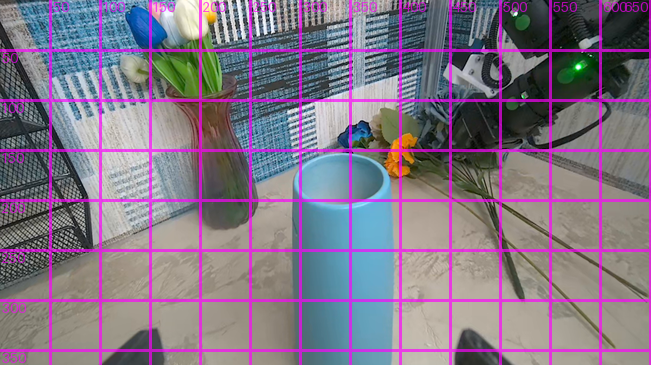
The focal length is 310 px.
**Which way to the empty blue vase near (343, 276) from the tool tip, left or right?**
Right.

